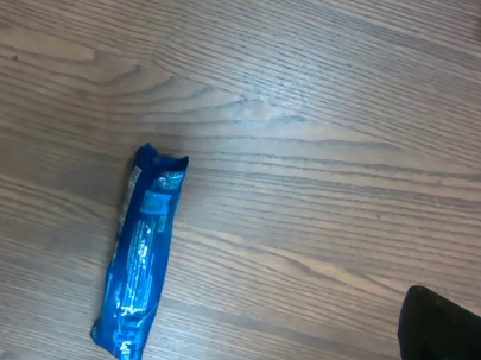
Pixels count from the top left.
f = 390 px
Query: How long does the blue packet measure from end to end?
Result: 17.2 cm
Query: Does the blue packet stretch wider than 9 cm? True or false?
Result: false
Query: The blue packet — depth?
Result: 30.6 cm
